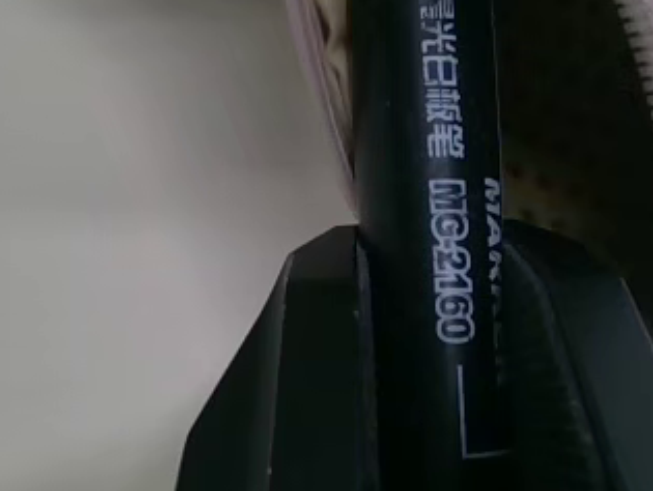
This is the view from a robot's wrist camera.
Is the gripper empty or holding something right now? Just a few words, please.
Holding something
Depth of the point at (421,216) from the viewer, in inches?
About 3.5 inches from the camera.
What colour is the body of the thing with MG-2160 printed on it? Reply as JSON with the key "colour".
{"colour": "black"}
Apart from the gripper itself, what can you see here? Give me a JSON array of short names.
["whiteboard marker", "pale surface", "zipper-like toothed edge"]
